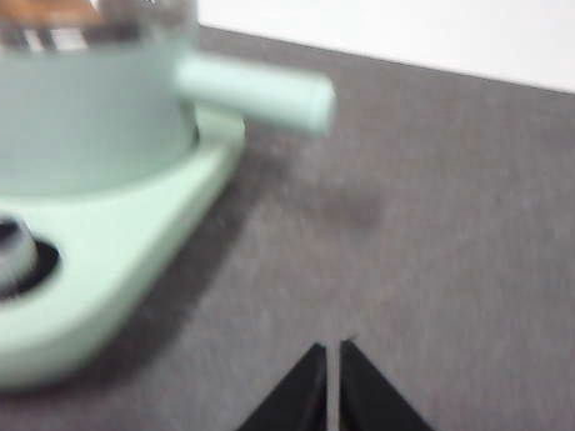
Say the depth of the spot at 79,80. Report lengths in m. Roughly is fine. Roughly 0.27 m
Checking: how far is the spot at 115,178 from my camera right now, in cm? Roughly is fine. Roughly 31 cm
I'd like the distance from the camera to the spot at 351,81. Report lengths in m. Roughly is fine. Roughly 0.63 m
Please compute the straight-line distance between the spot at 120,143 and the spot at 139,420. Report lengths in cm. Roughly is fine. Roughly 14 cm
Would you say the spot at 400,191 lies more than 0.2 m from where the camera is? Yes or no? Yes
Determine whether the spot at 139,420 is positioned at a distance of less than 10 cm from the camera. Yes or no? No
